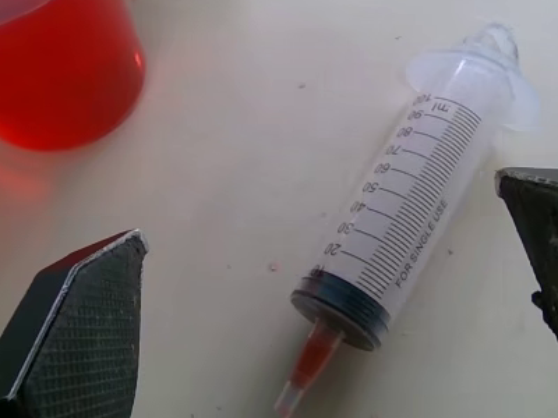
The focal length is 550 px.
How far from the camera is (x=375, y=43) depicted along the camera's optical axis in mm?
259

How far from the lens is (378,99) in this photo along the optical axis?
24.3 cm

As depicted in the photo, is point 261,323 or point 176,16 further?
point 176,16

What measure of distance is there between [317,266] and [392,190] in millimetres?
37

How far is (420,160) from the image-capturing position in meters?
0.193

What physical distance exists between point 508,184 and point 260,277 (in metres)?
0.119

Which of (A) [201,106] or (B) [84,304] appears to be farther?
(A) [201,106]

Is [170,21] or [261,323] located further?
[170,21]

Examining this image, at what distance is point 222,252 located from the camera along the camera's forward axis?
0.210 meters

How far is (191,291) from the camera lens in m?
0.202

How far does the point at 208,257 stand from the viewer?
0.686 ft

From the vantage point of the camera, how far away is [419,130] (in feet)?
0.658

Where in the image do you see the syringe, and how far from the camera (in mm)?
(405, 208), 186 mm

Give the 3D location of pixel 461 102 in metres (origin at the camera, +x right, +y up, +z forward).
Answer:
(0.067, 0.040, 0.206)

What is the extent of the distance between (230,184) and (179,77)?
6.1 centimetres

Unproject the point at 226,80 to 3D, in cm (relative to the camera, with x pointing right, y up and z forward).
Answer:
(-2.4, 5.8, 24.9)

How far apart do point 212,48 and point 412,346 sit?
0.158 metres

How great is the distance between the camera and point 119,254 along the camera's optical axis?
0.302 ft
